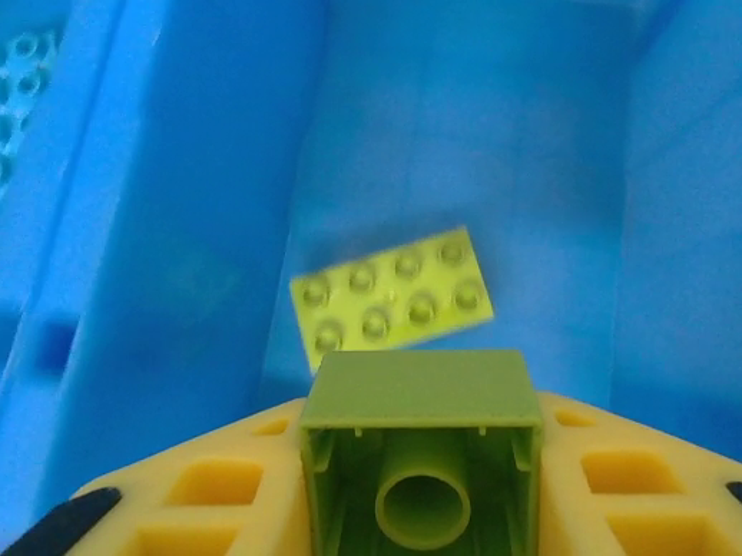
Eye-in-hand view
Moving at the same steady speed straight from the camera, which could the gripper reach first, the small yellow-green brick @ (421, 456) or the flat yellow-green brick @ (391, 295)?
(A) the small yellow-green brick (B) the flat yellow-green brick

(A) the small yellow-green brick

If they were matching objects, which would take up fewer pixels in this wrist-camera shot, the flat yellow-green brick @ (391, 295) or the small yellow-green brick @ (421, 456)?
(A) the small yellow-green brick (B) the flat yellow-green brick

(B) the flat yellow-green brick

